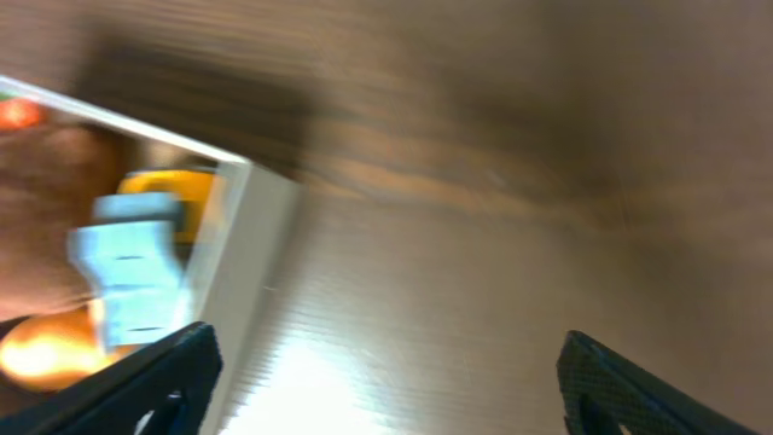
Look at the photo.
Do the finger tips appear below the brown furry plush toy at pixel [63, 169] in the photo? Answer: yes
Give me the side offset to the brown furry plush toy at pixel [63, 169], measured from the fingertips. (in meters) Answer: left 0.172 m
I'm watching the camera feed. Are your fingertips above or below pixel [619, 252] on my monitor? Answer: below
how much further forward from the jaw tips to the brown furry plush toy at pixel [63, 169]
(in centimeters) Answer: around 12.7 cm
